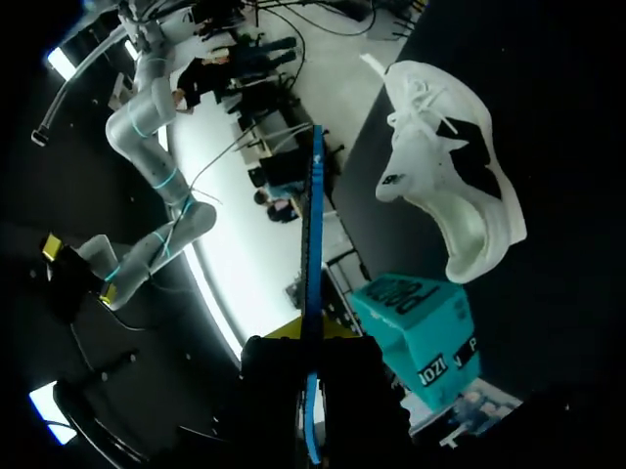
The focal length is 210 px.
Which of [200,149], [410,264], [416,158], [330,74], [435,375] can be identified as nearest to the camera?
[416,158]

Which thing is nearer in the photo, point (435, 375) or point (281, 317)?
point (435, 375)

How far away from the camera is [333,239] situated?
3.293 meters

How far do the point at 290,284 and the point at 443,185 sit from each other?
314.5cm

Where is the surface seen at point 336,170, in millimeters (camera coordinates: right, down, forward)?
(312, -925, 2643)

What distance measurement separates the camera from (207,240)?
123.58 inches

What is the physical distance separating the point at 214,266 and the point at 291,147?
238.4 cm

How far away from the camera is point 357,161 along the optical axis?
0.529 metres

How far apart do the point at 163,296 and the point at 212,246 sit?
3.968ft

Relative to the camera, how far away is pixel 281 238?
10.604ft

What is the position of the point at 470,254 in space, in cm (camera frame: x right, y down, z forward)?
(17.7, 1.7, 18.3)

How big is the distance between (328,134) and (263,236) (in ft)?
5.986

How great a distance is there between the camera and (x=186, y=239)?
53.9cm

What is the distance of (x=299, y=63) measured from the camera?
6.219ft

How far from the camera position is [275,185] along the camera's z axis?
215.5cm

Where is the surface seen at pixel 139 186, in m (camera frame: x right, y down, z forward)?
(-3.241, -0.999, 2.730)

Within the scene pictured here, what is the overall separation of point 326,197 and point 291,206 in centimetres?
59.6

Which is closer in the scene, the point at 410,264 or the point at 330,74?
the point at 410,264

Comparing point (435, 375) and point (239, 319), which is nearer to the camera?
point (435, 375)

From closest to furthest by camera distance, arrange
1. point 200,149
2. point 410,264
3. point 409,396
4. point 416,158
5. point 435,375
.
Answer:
point 416,158, point 435,375, point 410,264, point 409,396, point 200,149

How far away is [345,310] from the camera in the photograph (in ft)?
9.055

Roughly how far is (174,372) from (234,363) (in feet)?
3.473

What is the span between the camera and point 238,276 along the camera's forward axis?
3137 millimetres
